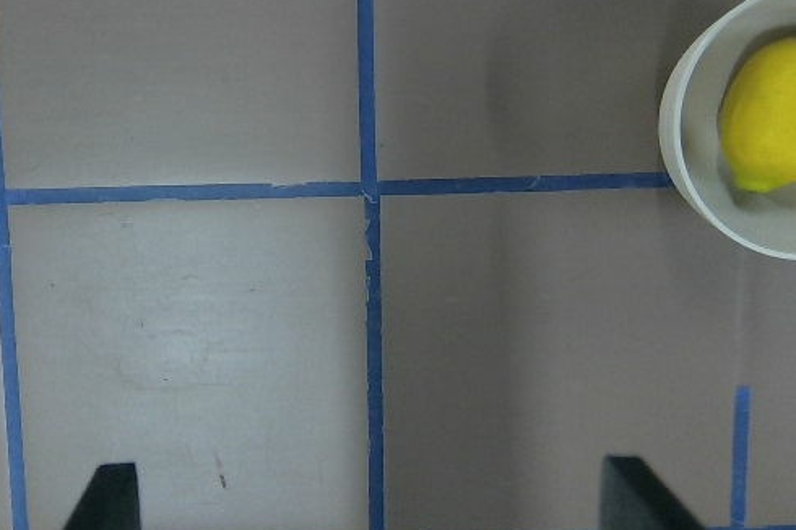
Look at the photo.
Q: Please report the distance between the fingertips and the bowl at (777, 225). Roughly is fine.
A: 40 centimetres.
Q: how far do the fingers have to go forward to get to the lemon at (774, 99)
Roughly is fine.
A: 27 centimetres.
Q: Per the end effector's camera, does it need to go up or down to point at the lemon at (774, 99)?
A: Up.
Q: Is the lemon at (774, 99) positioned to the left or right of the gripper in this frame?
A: Right.
